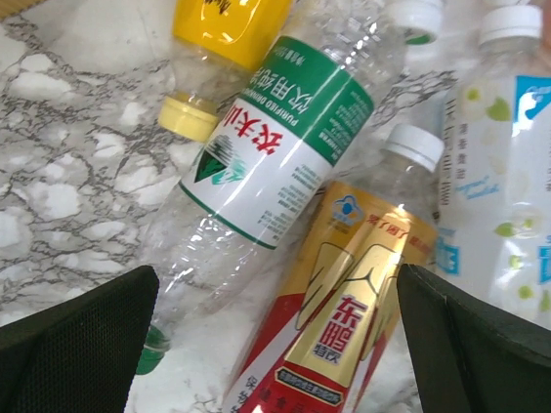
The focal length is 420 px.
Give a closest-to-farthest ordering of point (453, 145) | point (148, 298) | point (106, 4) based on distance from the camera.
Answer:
1. point (148, 298)
2. point (453, 145)
3. point (106, 4)

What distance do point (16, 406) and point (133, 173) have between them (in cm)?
20.1

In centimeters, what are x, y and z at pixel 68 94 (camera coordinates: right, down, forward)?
(-12.3, -6.7, 25.9)

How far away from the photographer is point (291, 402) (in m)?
0.206

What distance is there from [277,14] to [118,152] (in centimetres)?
12.4

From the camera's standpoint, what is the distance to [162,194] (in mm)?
266

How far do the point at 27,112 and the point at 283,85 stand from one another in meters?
0.163

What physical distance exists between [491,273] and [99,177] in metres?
0.230

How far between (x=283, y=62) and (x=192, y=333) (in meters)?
0.174

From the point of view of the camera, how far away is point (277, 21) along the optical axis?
0.220m

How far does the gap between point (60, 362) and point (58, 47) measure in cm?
22.6

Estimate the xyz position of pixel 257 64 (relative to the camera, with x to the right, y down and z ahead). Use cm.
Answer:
(-0.9, -7.4, 22.5)

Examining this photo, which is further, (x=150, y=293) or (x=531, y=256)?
(x=531, y=256)

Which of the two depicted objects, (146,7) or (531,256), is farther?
(146,7)

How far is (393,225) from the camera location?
20.2 cm

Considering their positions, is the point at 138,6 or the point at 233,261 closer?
the point at 233,261

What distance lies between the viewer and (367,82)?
0.681ft

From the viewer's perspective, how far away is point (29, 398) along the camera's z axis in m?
0.078

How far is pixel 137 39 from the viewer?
257 mm

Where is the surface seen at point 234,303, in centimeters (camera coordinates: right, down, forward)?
(-2.6, 6.2, 27.0)

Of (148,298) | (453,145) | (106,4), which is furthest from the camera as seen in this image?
(106,4)

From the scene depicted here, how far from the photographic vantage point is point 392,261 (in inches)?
7.99

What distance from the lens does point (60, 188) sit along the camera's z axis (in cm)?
26.4
